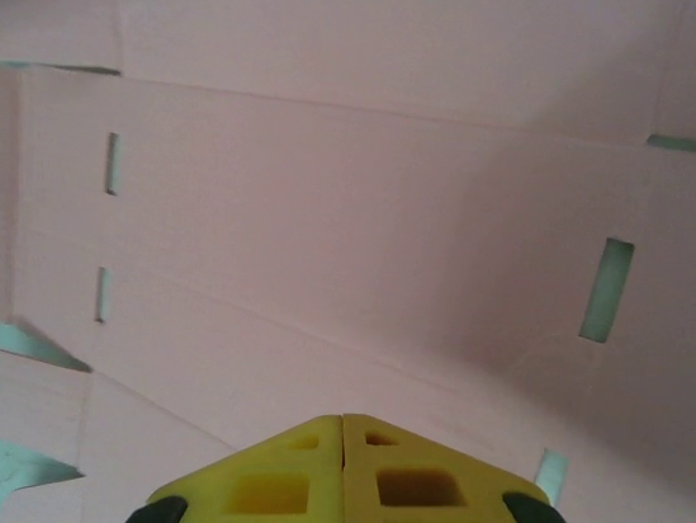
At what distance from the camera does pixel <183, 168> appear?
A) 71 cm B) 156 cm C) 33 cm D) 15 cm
D
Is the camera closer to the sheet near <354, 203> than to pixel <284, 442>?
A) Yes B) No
B
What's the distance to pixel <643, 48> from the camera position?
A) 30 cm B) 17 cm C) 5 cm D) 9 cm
D
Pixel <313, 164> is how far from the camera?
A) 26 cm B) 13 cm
B
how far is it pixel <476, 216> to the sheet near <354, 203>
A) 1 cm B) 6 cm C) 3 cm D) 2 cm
C
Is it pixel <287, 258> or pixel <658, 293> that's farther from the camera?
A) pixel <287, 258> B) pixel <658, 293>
A
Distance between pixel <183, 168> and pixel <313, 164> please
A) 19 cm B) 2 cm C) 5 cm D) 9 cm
C
